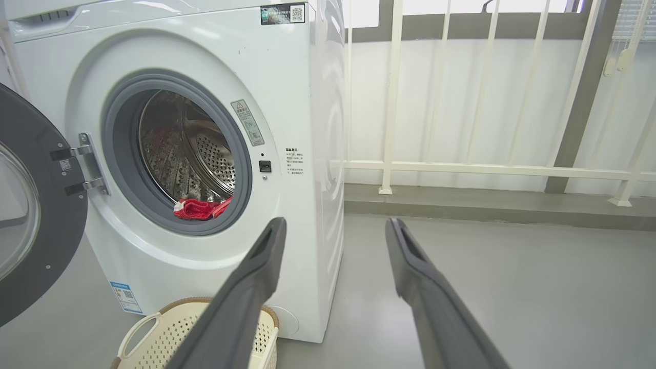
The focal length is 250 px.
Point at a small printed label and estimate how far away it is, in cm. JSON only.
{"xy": [240, 106], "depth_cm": 42.8}
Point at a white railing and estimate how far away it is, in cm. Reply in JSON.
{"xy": [390, 165], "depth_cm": 132.7}
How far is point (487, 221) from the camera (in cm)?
120.0
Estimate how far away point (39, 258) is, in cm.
44.9
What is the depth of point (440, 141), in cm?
131.8
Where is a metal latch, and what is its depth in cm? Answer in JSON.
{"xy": [85, 151], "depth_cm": 51.0}
